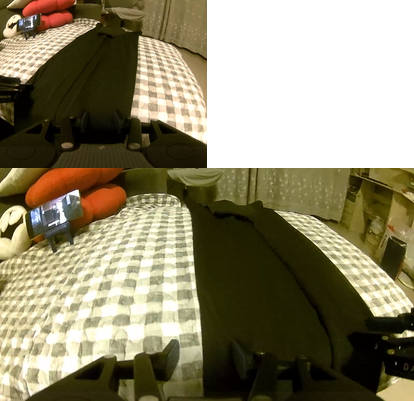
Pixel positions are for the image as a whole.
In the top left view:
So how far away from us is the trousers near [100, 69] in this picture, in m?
0.243 m
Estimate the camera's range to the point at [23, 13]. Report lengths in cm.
49.2 cm
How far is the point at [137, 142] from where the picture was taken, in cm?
5.8 cm
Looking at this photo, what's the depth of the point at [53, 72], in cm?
23.4 cm
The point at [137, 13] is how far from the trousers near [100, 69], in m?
1.399 m
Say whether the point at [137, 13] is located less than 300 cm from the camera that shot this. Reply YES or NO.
YES
